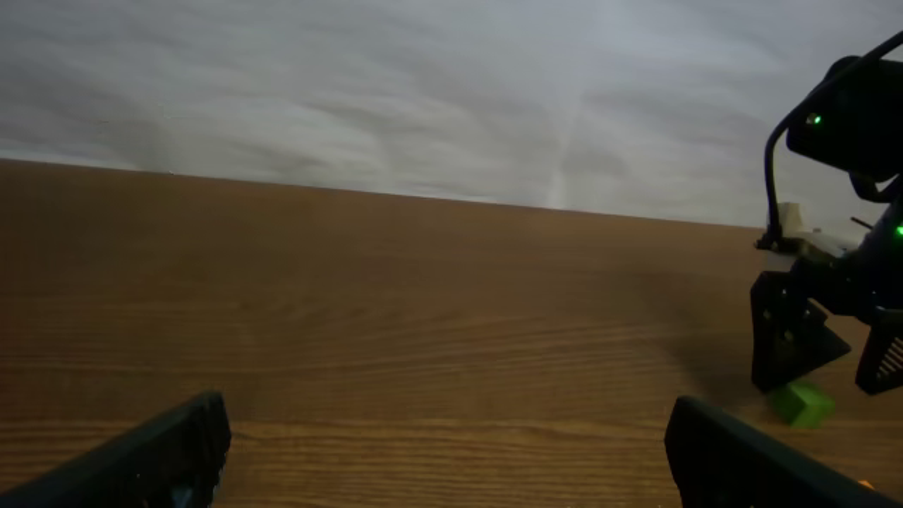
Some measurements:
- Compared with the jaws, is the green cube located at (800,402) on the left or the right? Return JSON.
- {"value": "right"}
